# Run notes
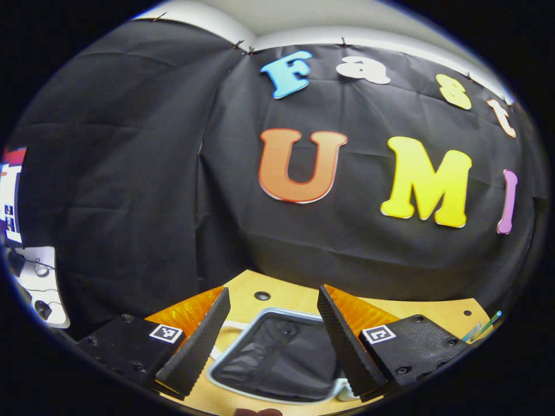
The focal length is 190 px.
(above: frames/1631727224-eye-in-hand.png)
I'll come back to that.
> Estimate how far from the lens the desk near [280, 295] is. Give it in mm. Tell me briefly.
Estimated at 512 millimeters.
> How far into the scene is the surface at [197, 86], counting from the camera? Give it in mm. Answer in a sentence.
Its depth is about 558 millimeters.
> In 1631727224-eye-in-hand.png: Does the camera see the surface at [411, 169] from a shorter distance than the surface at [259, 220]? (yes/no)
Yes.
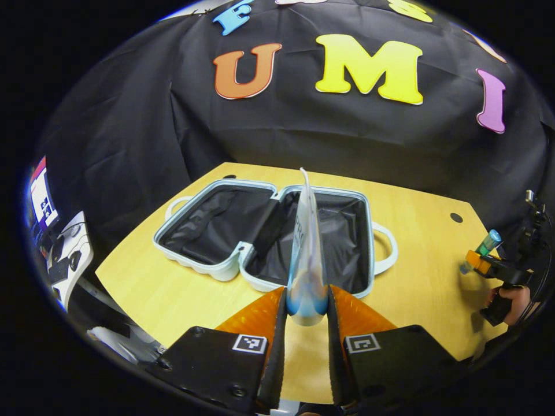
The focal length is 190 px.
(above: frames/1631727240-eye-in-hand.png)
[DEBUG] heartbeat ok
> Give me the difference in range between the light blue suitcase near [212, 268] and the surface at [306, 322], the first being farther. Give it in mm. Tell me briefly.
Close to 166 millimeters.
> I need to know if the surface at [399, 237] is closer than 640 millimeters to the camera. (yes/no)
Yes.
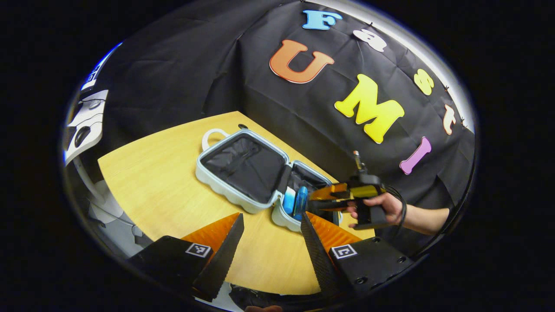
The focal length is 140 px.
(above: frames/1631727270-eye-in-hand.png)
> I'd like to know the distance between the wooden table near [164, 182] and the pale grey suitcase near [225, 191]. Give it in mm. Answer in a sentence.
They're about 146 millimeters apart.
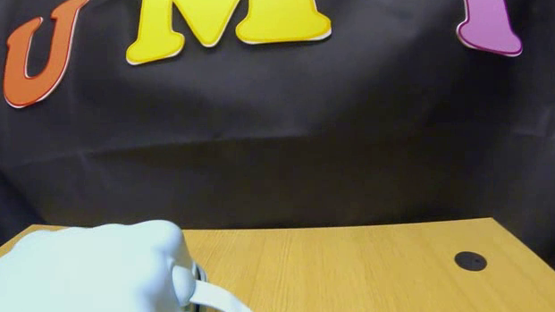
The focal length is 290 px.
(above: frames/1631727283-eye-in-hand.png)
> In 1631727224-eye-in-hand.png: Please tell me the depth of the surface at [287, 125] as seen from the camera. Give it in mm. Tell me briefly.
Somewhere near 604 millimeters.
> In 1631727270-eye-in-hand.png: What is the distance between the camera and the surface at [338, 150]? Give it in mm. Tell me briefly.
Roughly 695 millimeters.
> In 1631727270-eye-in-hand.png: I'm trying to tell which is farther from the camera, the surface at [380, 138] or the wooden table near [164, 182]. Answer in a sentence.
I think the surface at [380, 138].
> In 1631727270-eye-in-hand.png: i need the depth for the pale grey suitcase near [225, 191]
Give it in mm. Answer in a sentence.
The pale grey suitcase near [225, 191] sits about 263 millimeters away.
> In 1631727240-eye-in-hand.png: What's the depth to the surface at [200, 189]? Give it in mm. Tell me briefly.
619 millimeters from the camera.
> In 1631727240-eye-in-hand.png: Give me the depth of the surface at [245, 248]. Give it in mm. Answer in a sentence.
The surface at [245, 248] sits about 300 millimeters away.
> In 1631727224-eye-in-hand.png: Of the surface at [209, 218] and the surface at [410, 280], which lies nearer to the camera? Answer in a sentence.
The surface at [410, 280] is nearer.
